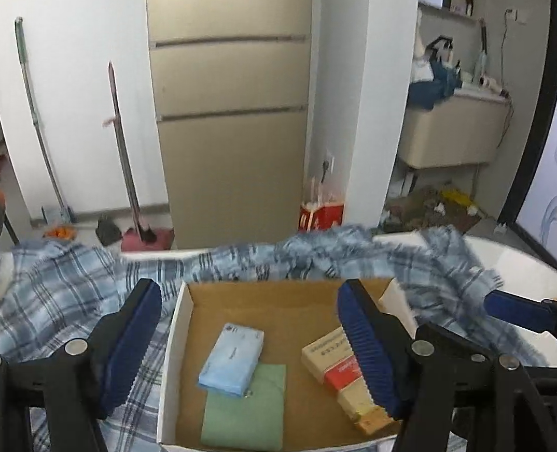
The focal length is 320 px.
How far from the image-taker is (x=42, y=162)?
4.350 ft

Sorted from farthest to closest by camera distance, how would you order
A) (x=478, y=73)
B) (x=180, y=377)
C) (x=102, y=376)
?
(x=478, y=73) > (x=180, y=377) > (x=102, y=376)

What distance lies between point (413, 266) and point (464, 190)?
2.11 m

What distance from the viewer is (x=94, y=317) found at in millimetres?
315

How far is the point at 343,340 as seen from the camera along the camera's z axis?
287 millimetres

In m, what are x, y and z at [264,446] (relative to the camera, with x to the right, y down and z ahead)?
(-0.007, 0.190, 0.225)

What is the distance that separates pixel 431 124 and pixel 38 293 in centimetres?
151.1

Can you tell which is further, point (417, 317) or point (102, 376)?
point (417, 317)

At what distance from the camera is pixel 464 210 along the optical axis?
1911 mm

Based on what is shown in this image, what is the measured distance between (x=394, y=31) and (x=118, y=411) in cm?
136.4

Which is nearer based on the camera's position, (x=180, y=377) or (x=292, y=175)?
(x=180, y=377)

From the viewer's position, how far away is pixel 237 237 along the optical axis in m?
1.32

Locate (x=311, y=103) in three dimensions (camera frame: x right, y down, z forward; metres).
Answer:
(0.181, -0.641, 1.585)

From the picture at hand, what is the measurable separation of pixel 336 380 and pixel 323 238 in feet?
0.78

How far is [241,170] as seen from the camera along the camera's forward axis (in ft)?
3.72

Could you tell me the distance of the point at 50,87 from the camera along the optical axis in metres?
1.13

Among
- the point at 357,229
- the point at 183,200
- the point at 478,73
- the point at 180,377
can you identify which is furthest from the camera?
the point at 478,73

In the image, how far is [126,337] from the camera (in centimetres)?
7.8

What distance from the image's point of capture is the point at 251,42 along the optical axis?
87.1cm

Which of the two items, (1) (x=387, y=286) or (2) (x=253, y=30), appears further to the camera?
(2) (x=253, y=30)

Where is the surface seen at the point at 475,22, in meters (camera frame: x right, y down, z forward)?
(1.327, -1.264, 1.454)

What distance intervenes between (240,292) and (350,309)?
258 mm

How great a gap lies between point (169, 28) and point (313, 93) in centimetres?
93.6
